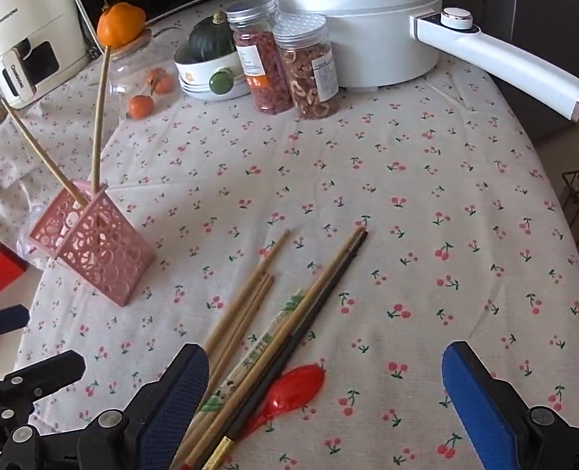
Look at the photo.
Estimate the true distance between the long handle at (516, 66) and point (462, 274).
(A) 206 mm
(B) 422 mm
A
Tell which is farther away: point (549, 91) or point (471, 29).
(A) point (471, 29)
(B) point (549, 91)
A
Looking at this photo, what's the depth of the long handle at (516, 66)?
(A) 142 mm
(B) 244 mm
B
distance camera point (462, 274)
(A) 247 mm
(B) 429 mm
A
